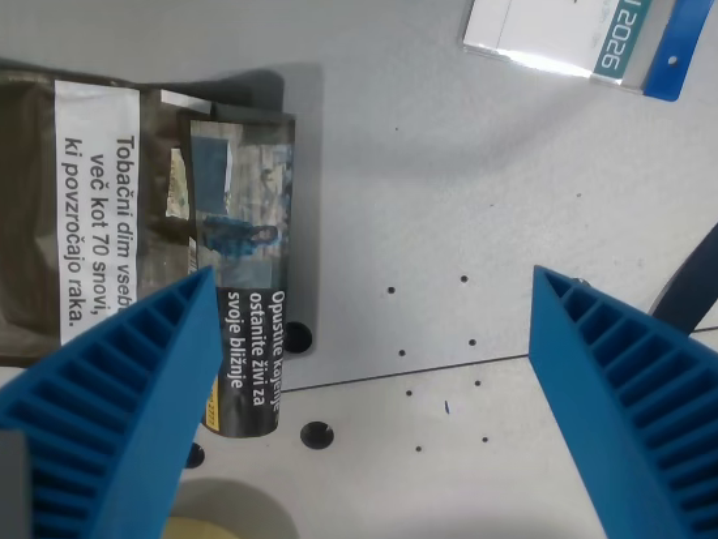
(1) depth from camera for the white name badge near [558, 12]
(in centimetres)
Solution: 33.2 centimetres
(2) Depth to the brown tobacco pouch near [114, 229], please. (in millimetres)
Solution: 374 millimetres
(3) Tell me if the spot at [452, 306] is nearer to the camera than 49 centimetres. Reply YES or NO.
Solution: YES
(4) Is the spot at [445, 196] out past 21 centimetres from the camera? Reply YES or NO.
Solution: YES
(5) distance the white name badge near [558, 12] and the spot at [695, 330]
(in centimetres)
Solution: 17.6 centimetres
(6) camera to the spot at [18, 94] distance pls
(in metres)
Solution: 0.348 metres
